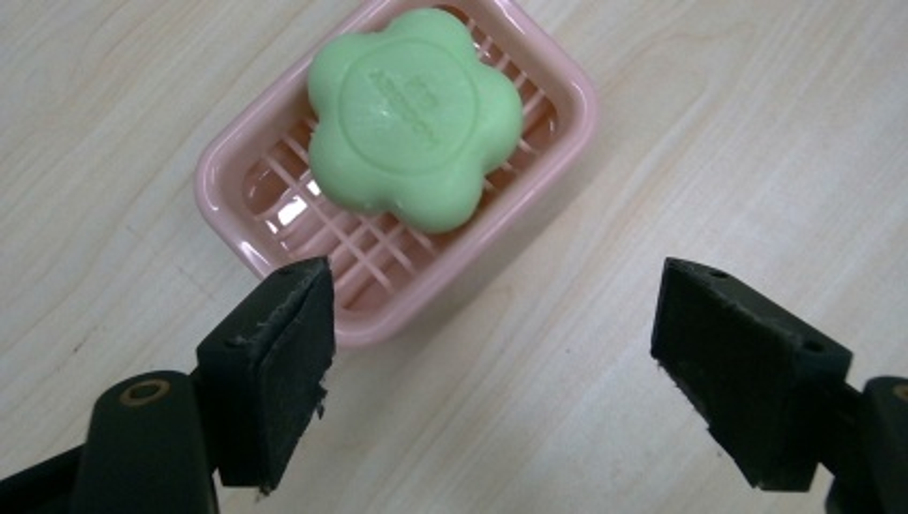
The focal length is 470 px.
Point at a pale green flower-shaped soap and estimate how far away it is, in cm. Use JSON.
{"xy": [420, 116], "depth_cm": 12.8}
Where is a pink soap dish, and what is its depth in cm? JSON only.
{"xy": [268, 213], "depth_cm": 16.3}
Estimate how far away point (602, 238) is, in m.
0.180
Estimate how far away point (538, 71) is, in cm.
16.0
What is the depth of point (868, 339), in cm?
18.1
